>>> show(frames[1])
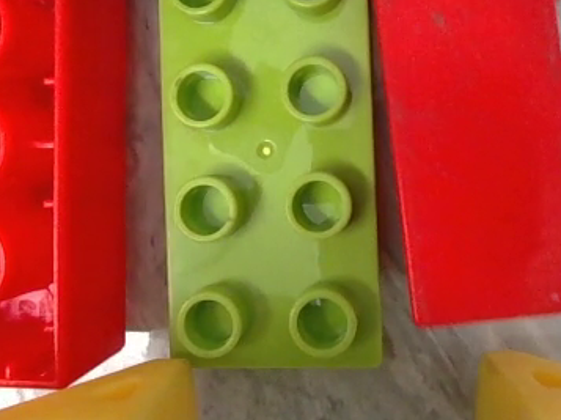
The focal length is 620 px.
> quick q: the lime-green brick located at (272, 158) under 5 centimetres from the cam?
no
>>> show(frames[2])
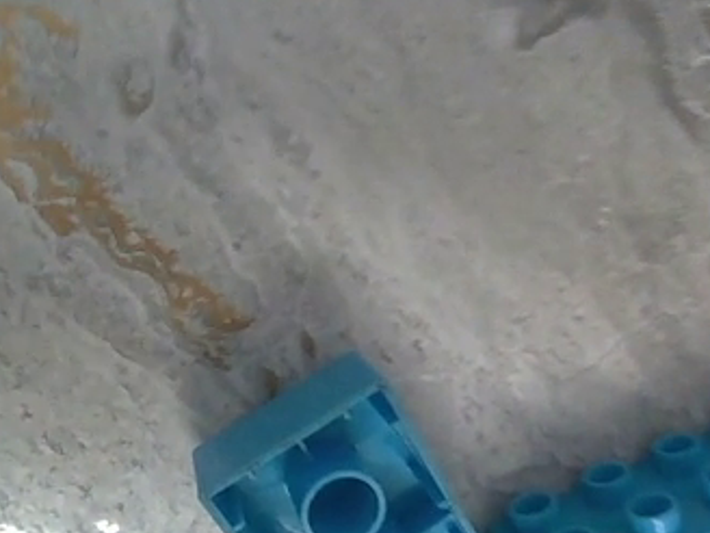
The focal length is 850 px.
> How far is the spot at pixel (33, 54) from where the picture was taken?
about 13.2 centimetres
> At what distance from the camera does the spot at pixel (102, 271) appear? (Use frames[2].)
about 13.8 centimetres
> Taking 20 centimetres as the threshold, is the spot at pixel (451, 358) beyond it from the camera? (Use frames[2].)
no
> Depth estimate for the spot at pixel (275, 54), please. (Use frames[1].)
about 8.9 centimetres
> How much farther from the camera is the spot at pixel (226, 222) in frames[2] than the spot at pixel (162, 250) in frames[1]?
3.6 centimetres
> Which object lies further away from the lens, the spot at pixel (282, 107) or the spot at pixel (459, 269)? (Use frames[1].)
the spot at pixel (282, 107)
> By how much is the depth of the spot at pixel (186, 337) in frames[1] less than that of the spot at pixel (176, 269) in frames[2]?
4.7 centimetres
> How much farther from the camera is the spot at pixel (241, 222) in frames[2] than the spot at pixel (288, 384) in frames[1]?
4.0 centimetres
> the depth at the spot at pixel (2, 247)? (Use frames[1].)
about 8.5 centimetres
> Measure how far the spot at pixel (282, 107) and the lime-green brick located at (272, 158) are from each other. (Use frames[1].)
about 0.7 centimetres
